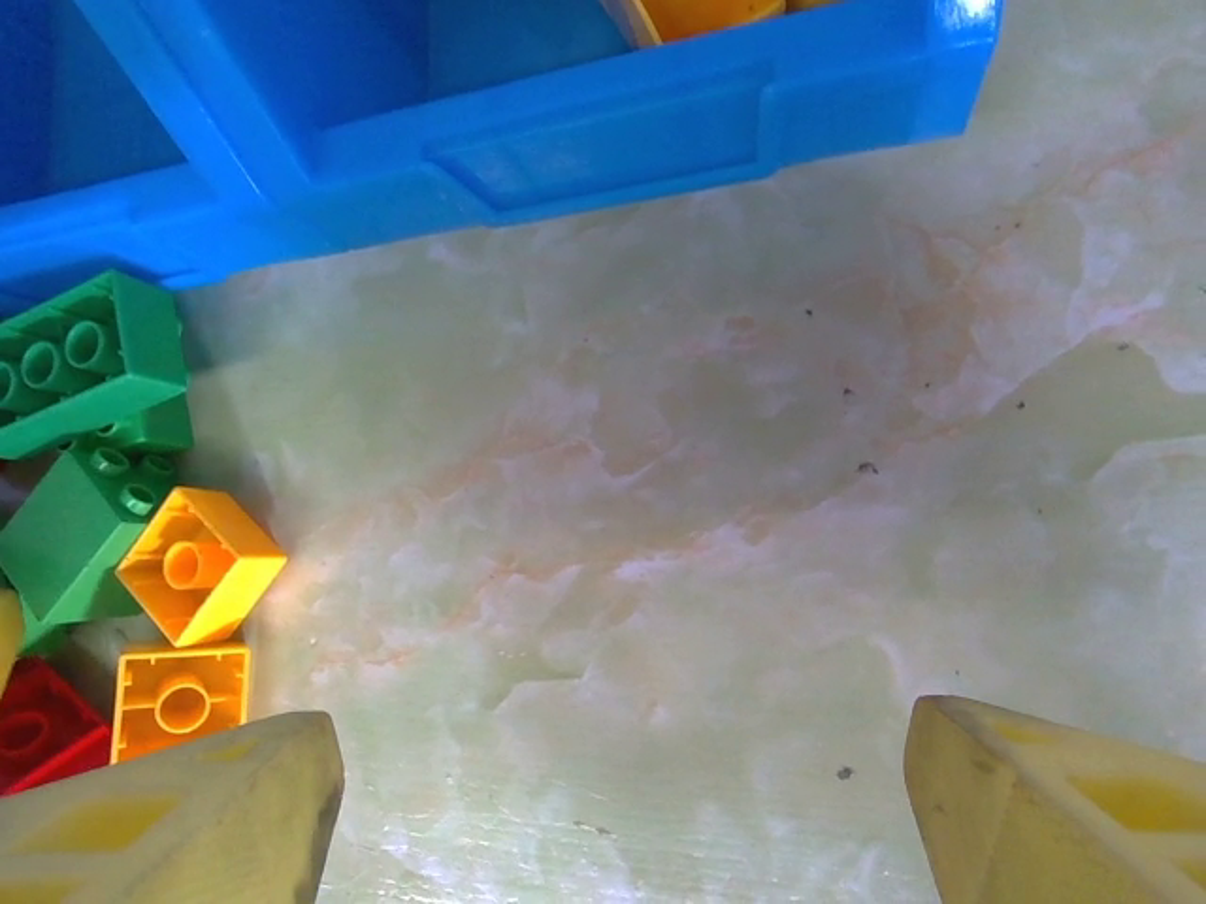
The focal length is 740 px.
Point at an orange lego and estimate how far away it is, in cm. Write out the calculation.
Position in the image: (202, 564)
Endpoints: (146, 529), (252, 607)
Size in pixels = sqrt((252 - 146)**2 + (607 - 529)**2) = 132 px
Real size ~ 3.7 cm
Depth = focal length * real size / size in pixels = 740 * 3.7 / 132 = 20.7 cm
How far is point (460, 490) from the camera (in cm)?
20.6
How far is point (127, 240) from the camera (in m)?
0.187
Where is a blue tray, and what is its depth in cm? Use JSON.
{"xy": [195, 142], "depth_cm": 15.8}
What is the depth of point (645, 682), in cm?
18.6
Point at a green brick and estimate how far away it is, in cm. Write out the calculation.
Position in the image: (89, 358)
Endpoints: (58, 295), (103, 425)
Size in pixels = sqrt((103 - 58)**2 + (425 - 295)**2) = 138 px
Real size ~ 3.7 cm
Depth = focal length * real size / size in pixels = 740 * 3.7 / 138 = 19.8 cm
